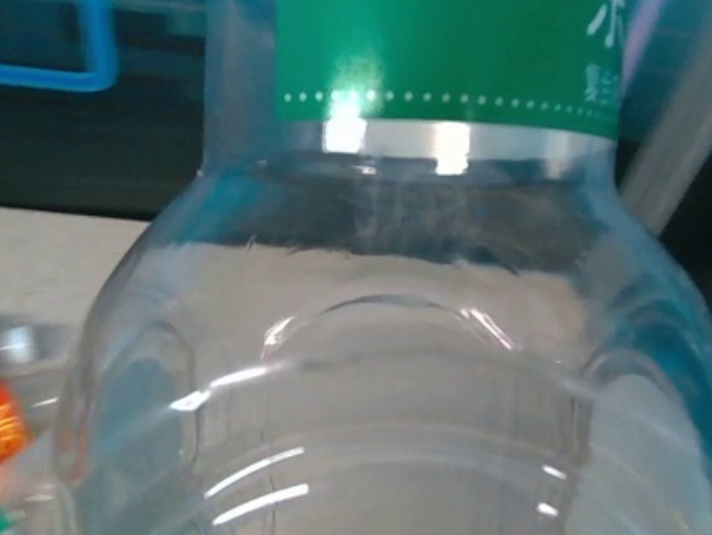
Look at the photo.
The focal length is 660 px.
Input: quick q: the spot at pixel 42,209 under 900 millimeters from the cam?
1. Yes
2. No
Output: 1
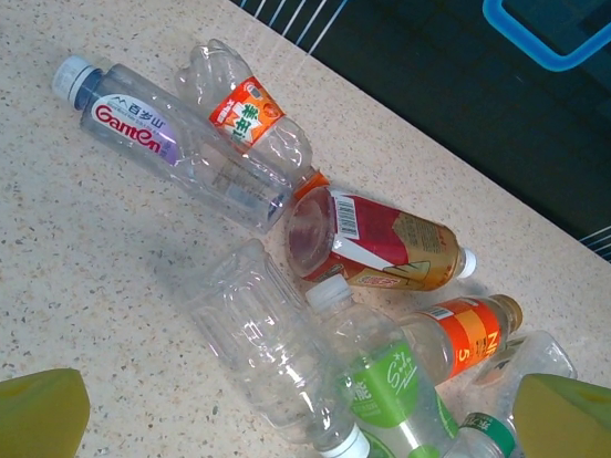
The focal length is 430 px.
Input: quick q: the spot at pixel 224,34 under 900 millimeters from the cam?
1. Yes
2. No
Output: 1
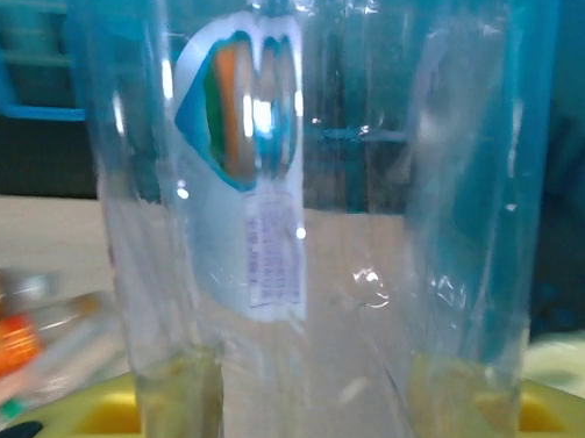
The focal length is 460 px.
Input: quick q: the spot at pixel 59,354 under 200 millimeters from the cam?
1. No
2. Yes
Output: 1
